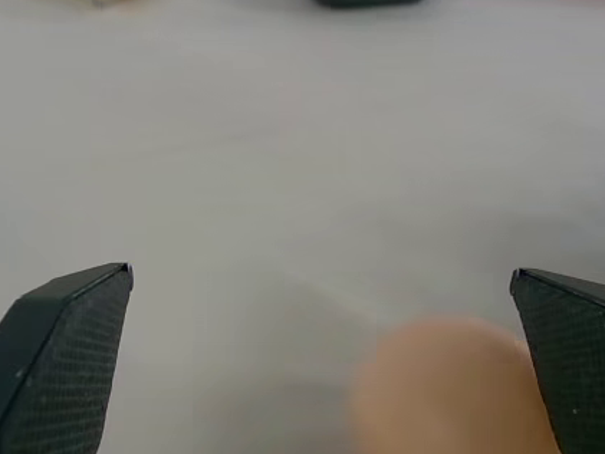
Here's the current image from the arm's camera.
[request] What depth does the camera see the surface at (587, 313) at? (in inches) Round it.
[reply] 3 inches
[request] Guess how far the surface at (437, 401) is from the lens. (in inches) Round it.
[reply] 4 inches
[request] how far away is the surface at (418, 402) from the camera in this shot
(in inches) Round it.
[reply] 4 inches
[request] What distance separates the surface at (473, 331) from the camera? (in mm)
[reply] 103 millimeters
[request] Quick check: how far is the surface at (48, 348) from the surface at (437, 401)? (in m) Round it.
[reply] 0.07 meters
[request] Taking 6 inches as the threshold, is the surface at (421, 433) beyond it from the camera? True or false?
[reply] false
